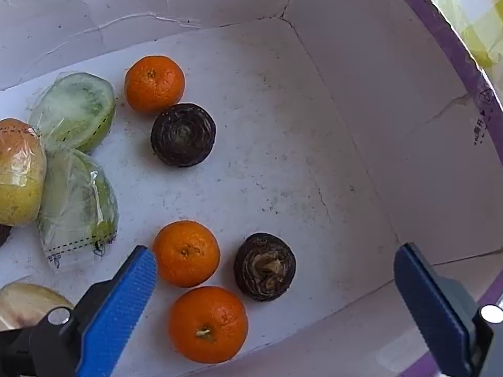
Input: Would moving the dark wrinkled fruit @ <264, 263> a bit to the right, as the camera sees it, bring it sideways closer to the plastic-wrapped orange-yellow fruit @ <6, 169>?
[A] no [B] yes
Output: [A]
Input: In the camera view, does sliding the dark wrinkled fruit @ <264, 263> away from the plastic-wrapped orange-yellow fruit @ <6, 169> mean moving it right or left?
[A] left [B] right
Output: [B]
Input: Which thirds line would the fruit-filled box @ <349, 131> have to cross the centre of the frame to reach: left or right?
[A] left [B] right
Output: [A]
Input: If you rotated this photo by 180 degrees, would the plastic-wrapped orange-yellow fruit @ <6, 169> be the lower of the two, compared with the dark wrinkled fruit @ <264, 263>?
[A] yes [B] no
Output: [A]
